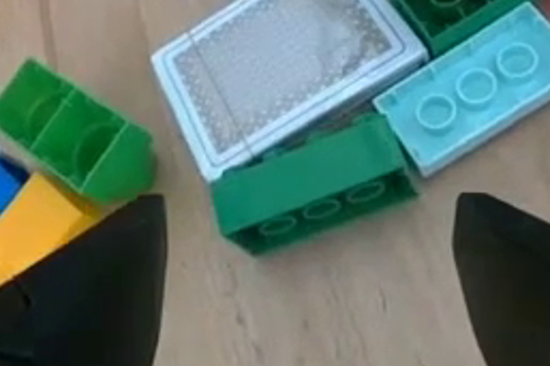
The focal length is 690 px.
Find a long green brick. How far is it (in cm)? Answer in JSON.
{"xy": [317, 185], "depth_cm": 21.9}
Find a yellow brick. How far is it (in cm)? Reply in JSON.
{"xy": [48, 217], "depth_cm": 25.3}
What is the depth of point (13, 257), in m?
0.25
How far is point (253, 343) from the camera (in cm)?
23.6
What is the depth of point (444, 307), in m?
0.22
